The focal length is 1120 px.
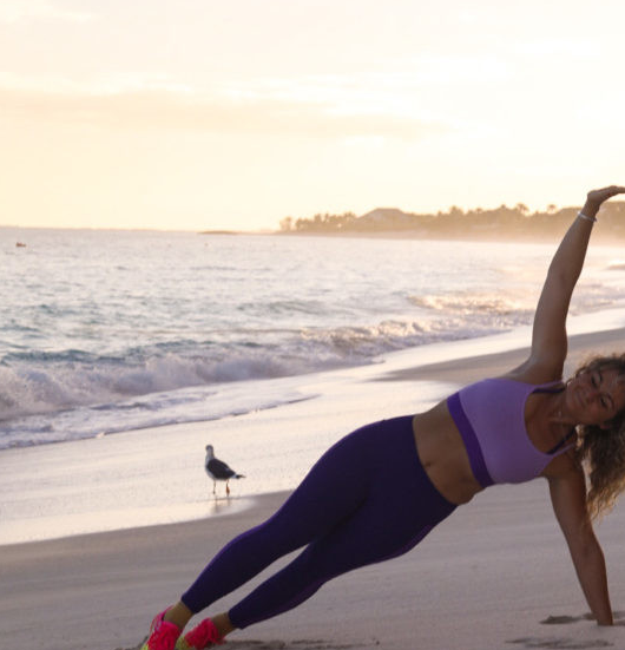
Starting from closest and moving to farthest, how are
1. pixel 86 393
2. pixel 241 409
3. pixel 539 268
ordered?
pixel 241 409 → pixel 86 393 → pixel 539 268

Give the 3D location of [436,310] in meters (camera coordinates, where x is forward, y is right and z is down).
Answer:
(32.20, 3.59, -0.40)

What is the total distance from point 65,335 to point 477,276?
33.9 meters

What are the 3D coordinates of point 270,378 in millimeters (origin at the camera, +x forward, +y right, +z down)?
(17942, -663, 855)

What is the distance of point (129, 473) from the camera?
30.5ft

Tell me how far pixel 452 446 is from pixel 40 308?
3002 cm

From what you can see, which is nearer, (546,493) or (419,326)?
(546,493)

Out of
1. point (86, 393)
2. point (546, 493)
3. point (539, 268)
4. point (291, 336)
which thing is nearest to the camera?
point (546, 493)

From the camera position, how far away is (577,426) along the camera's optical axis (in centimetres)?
385

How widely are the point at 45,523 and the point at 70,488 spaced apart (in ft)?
4.53

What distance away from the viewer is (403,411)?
11.6 meters

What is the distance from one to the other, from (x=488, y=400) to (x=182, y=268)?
63855 mm

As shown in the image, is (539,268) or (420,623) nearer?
(420,623)

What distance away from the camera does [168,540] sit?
6.41m

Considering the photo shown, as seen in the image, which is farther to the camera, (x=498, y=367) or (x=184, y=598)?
(x=498, y=367)

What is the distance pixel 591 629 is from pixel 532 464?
2.02ft

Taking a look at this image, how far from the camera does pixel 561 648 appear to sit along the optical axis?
3.56 m

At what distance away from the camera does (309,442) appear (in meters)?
10.2

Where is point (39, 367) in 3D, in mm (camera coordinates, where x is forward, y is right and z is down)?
(18392, -4393, 700)

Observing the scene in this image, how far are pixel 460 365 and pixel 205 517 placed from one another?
33.6ft

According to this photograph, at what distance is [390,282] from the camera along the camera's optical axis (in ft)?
166

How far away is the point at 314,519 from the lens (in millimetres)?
3834

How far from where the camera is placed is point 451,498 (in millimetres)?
3780
